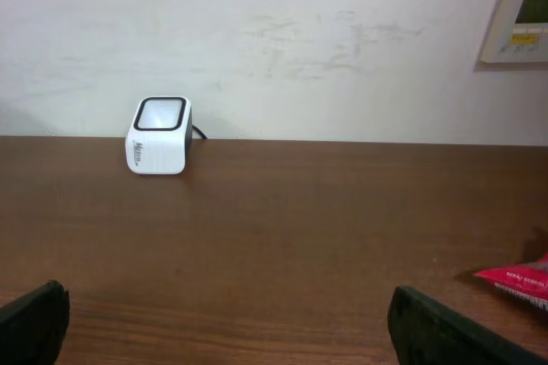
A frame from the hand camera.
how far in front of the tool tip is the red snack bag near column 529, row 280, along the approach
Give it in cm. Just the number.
14.3
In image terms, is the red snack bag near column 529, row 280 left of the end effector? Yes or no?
No.
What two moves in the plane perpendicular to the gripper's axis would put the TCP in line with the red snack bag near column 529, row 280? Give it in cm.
right: 24.8, down: 11.9
